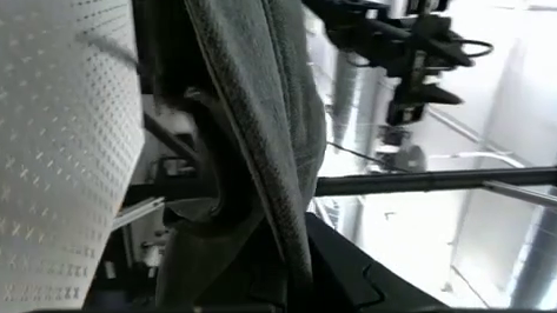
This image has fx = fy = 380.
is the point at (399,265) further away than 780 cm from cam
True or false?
false

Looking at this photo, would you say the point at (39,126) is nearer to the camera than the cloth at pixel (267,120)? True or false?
false

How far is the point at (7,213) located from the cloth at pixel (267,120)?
About 11.3 cm apart.

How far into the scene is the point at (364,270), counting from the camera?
Maybe 7.2 cm.

